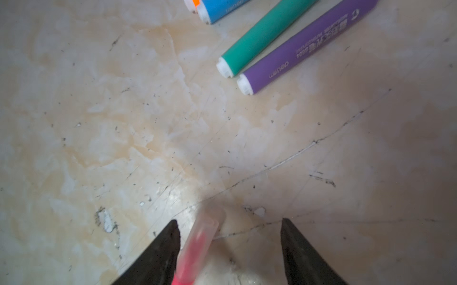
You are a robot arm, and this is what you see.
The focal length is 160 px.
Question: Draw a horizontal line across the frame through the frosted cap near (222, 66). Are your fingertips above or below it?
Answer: Below

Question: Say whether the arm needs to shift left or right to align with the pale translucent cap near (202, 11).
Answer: Left

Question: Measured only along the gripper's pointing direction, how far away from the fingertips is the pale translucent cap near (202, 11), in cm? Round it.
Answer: 9 centimetres

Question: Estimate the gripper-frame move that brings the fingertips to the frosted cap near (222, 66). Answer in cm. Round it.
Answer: Left: 1 centimetre; up: 8 centimetres; forward: 6 centimetres

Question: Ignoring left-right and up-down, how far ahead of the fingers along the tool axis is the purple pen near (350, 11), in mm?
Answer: 65 millimetres

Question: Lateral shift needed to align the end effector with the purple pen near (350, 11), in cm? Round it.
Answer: Right: 8 centimetres

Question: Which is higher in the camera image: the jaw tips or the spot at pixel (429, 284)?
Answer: The jaw tips

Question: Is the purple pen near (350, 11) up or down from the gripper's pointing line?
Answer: Up

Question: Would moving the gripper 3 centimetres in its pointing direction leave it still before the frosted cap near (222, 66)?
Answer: Yes

